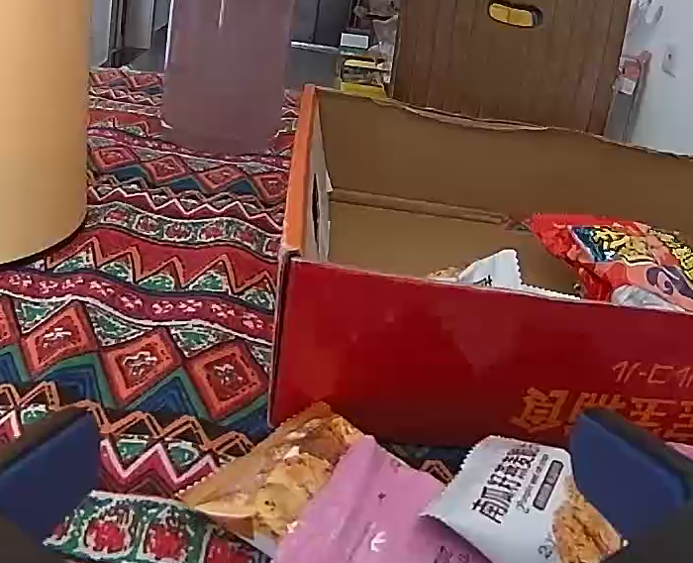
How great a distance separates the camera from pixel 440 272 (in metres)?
0.390

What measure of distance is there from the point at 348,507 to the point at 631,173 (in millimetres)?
335

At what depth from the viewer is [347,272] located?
226mm

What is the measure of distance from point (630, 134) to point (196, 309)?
2.019 m

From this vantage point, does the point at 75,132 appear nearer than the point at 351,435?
No

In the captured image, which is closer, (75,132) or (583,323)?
(583,323)

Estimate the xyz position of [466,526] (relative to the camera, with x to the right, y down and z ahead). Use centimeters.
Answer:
(3.0, 6.2, 17.9)

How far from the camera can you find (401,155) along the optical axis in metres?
0.438

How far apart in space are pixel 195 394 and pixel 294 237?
0.073 metres

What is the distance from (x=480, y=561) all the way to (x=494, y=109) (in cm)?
109.7

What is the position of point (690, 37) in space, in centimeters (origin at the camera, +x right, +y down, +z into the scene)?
(90.3, -62.4, 171.0)

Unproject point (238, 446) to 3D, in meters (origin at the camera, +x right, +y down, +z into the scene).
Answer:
(-0.037, 0.057, 0.250)

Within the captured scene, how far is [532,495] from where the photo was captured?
192mm

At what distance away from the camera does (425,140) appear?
0.434 meters

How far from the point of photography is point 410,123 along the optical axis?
0.430m

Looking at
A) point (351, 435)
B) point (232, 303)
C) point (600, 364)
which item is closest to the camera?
point (351, 435)

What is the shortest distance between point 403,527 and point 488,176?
298mm

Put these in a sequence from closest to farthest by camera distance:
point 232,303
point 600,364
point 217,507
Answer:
point 217,507
point 600,364
point 232,303

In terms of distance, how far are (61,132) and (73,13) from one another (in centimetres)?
5.7

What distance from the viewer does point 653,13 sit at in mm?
1932

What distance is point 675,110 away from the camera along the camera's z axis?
1.773 m

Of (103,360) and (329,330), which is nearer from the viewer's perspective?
(329,330)

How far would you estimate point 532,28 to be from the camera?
3.792ft
